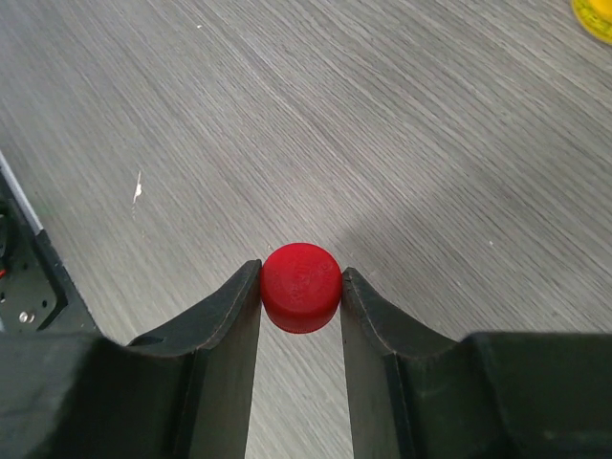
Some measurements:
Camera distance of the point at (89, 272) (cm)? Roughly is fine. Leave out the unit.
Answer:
30
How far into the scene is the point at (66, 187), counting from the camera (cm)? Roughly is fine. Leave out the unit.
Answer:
31
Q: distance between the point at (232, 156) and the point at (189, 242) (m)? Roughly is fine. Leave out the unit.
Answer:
0.07
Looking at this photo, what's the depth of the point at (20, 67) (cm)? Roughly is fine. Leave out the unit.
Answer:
34
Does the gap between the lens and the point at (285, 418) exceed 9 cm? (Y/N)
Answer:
Y.
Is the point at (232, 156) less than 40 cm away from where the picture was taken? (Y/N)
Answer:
Y.
